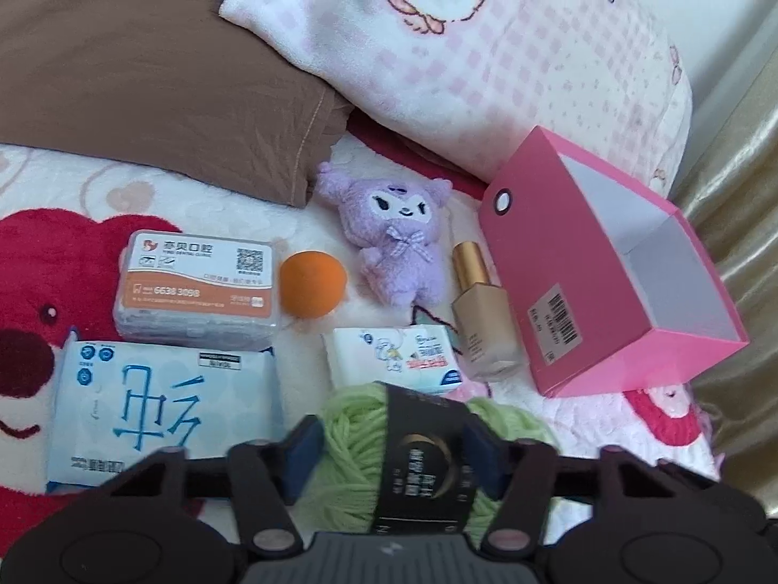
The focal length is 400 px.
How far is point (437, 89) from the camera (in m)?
0.270
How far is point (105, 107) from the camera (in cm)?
19.1
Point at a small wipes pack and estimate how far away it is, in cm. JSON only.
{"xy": [396, 359], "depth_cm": 23.1}
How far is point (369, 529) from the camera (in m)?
0.143
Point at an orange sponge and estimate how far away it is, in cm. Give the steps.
Position in the image: (312, 283)
Edge pixels: (313, 251), (313, 319)
Size in the image = 319 - 251 = 68 px
Real size ≈ 3.9 cm
Distance = focal length * real size / size in the image = 400 * 3.9 / 68 = 22.9 cm
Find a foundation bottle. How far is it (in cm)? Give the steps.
Position in the image: (484, 316)
Edge pixels: (454, 318), (508, 303)
Size in the image = sqrt((508 - 454)^2 + (318 - 303)^2) = 56 px
Real size ≈ 4.1 cm
Distance = focal length * real size / size in the image = 400 * 4.1 / 56 = 29.3 cm
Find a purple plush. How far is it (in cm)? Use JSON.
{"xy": [390, 241], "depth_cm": 26.2}
